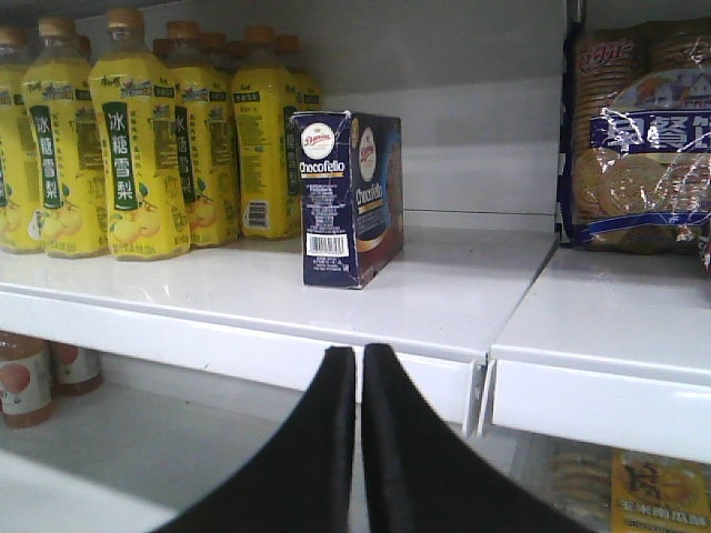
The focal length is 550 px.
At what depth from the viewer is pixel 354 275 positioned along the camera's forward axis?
37.3 cm

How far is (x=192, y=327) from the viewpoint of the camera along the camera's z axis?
0.33m

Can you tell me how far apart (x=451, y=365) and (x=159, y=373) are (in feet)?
2.45

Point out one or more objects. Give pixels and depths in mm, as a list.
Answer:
- bottles (140, 156): 467 mm
- cookie box (346, 195): 361 mm

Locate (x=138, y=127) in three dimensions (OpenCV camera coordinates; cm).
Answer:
(-18.4, -10.4, 46.2)

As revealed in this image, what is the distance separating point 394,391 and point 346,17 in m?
0.60

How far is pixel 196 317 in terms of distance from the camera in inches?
13.50

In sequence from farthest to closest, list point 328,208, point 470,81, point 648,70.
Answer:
point 470,81 → point 648,70 → point 328,208

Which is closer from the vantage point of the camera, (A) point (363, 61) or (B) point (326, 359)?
(B) point (326, 359)

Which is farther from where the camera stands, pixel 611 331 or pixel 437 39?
pixel 437 39

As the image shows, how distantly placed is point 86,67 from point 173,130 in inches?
3.67

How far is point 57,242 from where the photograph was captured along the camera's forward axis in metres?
0.51

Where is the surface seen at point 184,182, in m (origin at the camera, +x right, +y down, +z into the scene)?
(-0.161, -0.063, 0.515)

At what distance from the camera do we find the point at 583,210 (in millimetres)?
463

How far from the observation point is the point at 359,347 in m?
0.29

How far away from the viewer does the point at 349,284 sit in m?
0.38

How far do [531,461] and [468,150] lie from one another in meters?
0.33

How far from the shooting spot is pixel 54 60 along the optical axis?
47.4cm
